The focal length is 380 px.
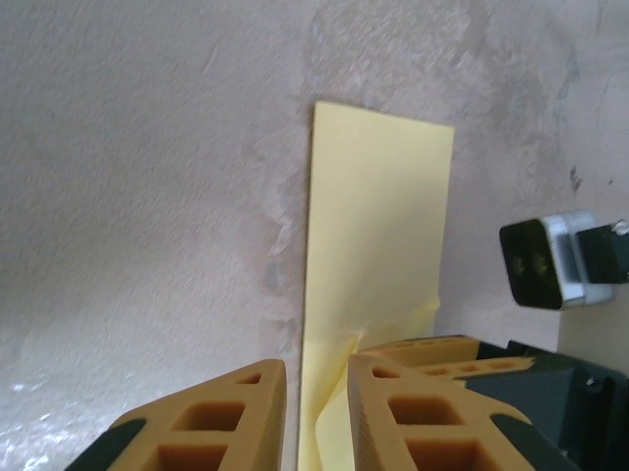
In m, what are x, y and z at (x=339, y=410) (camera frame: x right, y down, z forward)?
(0.014, 0.085, 0.183)

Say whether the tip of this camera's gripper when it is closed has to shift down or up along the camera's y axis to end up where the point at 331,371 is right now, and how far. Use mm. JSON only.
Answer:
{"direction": "down", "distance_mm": 30}

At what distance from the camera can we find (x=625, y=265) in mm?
146

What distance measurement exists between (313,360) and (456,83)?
0.16 m

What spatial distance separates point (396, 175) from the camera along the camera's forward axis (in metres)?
0.18

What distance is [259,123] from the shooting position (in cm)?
13.4

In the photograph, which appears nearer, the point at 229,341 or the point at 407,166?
the point at 229,341

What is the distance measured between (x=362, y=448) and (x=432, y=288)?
158 mm

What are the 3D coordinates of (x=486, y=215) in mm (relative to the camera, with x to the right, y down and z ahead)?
(113, -11, 244)

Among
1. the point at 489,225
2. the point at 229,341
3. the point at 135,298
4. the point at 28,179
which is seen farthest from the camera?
the point at 489,225

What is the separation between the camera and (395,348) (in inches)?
7.26

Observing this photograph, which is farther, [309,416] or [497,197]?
[497,197]

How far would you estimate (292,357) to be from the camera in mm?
161

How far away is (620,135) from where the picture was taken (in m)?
0.39

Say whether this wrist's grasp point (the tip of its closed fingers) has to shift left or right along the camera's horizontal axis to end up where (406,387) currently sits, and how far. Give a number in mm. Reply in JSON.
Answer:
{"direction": "right", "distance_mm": 18}

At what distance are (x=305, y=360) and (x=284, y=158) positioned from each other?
0.284 ft

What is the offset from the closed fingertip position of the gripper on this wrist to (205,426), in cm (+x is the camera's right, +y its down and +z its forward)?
(-2.1, 0.3, -2.0)

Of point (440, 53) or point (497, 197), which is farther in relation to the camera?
point (497, 197)

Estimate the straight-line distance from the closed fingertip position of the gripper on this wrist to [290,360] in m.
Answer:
0.07

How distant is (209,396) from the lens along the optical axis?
0.07 meters

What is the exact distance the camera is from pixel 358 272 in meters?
0.18

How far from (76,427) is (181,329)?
0.04 metres

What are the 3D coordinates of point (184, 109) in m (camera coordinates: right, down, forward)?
(-0.039, -0.038, 0.117)

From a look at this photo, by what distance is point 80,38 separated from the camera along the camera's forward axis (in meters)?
0.10

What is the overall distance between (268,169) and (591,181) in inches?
13.87

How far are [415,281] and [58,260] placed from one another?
0.16 metres

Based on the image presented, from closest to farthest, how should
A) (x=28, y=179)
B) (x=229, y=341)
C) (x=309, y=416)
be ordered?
(x=28, y=179)
(x=229, y=341)
(x=309, y=416)
